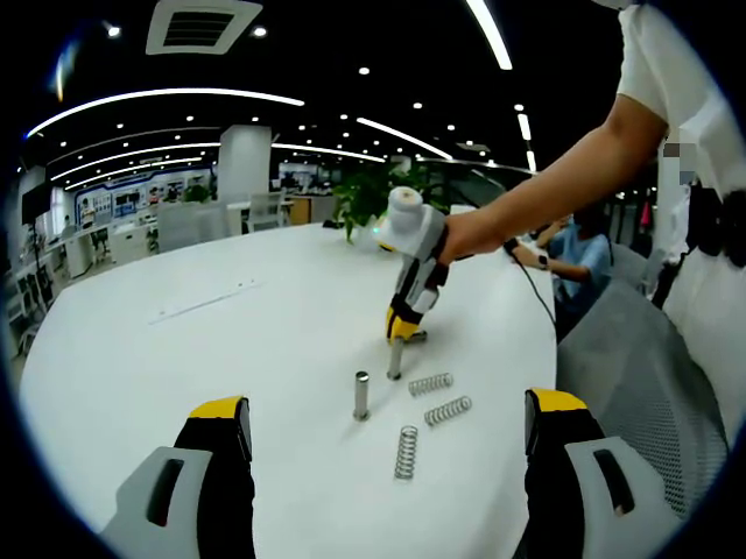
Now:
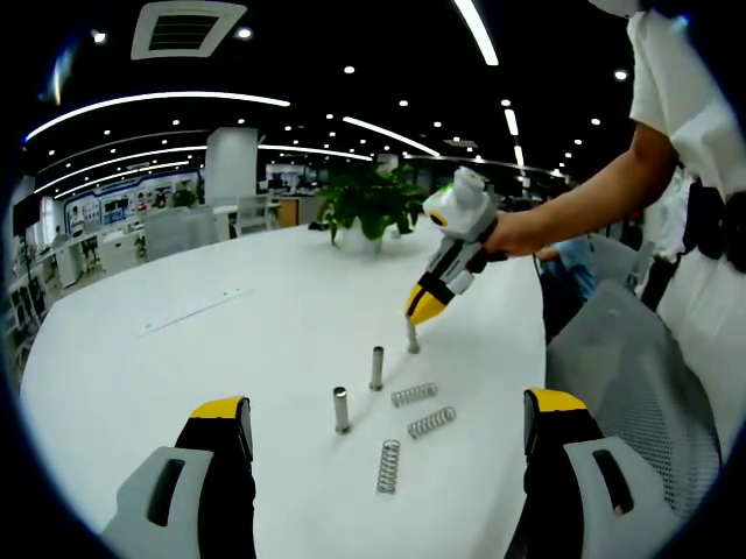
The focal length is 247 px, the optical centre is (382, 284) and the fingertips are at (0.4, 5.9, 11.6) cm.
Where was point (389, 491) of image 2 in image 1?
[406, 477]
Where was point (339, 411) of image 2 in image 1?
[359, 396]
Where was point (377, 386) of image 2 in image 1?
[394, 374]
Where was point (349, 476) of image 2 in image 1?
[366, 463]
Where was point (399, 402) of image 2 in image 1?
[415, 391]
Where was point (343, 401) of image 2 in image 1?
[364, 386]
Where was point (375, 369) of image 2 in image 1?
[394, 358]
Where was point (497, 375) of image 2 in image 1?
[509, 368]
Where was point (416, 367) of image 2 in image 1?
[432, 358]
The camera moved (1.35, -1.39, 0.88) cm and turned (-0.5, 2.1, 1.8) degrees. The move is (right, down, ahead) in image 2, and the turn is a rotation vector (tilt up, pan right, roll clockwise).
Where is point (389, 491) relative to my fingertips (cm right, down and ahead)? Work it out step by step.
In image 1: (406, 477)
Lens distortion: too large to triangulate
Depth: about 15.4 cm
Right of the camera: about 0.6 cm
Down from the camera: about 17.7 cm
From the fingertips = (right, down, depth) - fingertips = (0.6, 17.7, 15.4) - (0.4, 5.9, 11.6) = (0.2, 11.8, 3.8) cm
Between the fingers? no
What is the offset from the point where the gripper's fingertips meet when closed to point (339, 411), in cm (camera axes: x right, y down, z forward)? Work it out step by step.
In image 1: (359, 396)
Lens distortion: too large to triangulate
Depth: about 19.9 cm
Right of the camera: about -3.9 cm
Down from the camera: about 11.5 cm
From the fingertips = (right, down, depth) - fingertips = (-3.9, 11.5, 19.9) - (0.4, 5.9, 11.6) = (-4.3, 5.6, 8.3) cm
Between the fingers? no
